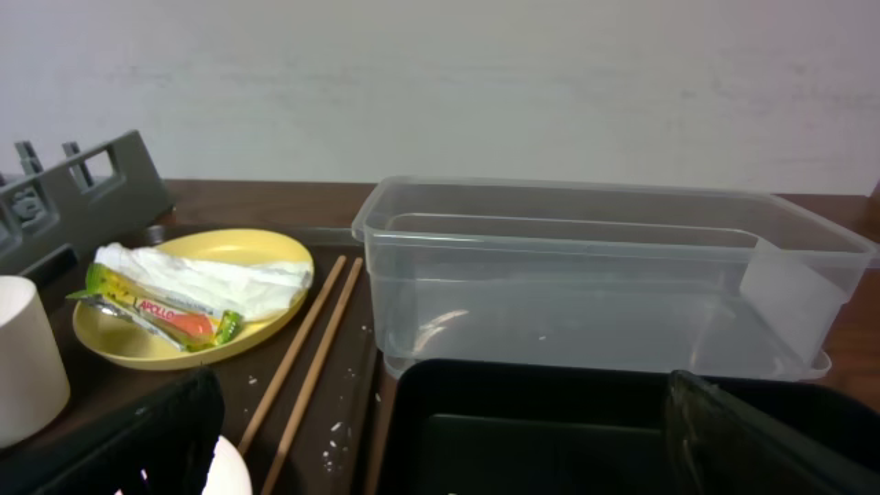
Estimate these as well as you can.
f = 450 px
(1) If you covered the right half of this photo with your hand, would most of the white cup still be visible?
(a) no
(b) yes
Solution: (b) yes
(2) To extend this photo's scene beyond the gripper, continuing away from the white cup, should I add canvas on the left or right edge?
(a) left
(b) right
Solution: (b) right
